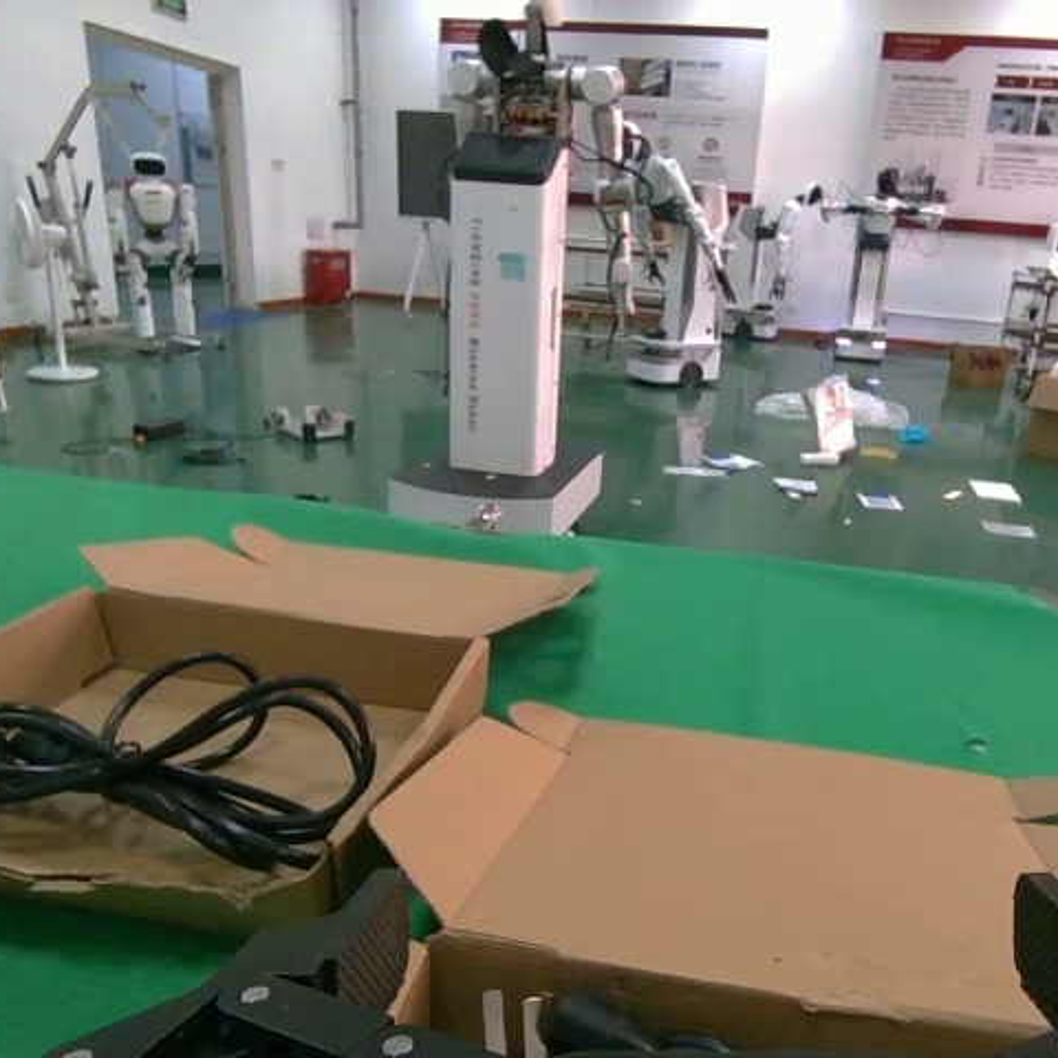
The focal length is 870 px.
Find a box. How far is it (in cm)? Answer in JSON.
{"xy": [389, 627], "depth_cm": 49.9}
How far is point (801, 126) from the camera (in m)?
6.449
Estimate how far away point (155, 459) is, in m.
3.577
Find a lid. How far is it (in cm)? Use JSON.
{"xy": [344, 585], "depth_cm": 63.5}
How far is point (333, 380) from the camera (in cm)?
516.2
